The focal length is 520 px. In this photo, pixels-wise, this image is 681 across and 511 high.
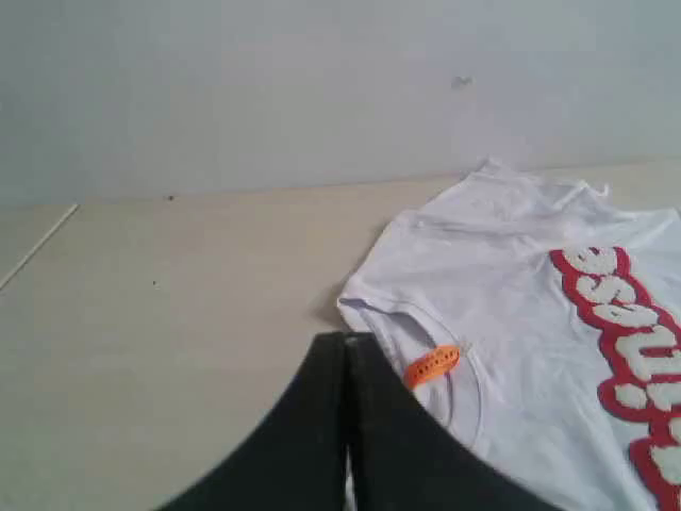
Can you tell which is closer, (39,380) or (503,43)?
(39,380)

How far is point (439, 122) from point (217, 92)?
0.280 meters

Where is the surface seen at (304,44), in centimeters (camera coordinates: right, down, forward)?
(-3.9, -21.9, 61.4)

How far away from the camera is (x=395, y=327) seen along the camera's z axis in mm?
412

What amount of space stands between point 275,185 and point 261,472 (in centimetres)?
65.0

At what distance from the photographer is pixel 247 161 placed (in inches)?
27.02

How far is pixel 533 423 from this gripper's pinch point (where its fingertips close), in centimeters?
26.2

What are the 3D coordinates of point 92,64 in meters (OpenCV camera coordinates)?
(-0.284, -0.193, 0.610)

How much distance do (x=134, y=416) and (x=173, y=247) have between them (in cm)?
23.9

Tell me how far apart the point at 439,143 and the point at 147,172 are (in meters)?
0.383

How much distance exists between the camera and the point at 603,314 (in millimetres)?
408

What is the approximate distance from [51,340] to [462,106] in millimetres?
515

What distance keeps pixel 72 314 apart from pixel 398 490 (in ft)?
1.607

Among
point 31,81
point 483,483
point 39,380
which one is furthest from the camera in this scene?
point 31,81

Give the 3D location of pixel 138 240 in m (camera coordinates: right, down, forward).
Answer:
(-0.227, 0.009, 0.598)

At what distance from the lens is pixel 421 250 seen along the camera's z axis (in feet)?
1.733

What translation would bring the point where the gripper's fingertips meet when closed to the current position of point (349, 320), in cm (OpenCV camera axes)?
(0.7, 4.1, 30.5)

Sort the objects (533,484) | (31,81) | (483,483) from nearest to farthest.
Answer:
(483,483), (533,484), (31,81)

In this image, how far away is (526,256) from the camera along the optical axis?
49.5 cm

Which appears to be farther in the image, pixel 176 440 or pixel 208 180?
pixel 208 180

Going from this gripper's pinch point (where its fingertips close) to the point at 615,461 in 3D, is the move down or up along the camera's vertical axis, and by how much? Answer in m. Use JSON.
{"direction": "down", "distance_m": 0.101}

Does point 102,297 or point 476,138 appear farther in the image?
point 476,138

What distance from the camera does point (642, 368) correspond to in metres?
0.358

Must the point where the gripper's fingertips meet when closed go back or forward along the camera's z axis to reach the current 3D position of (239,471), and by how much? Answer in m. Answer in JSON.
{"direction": "back", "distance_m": 0.053}

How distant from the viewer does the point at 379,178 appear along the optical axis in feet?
2.320

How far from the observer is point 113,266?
1.804ft

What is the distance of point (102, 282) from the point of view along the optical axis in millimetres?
524
